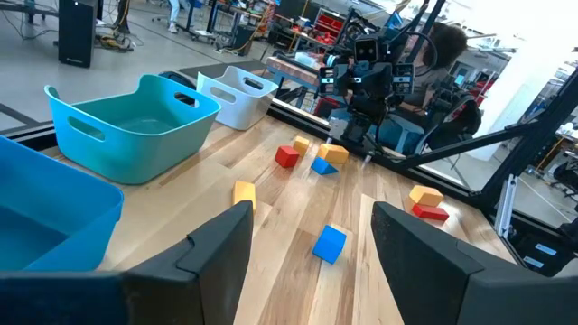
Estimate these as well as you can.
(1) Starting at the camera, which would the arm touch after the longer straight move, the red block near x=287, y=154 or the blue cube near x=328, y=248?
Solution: the red block
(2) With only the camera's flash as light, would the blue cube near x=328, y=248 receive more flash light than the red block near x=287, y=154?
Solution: yes
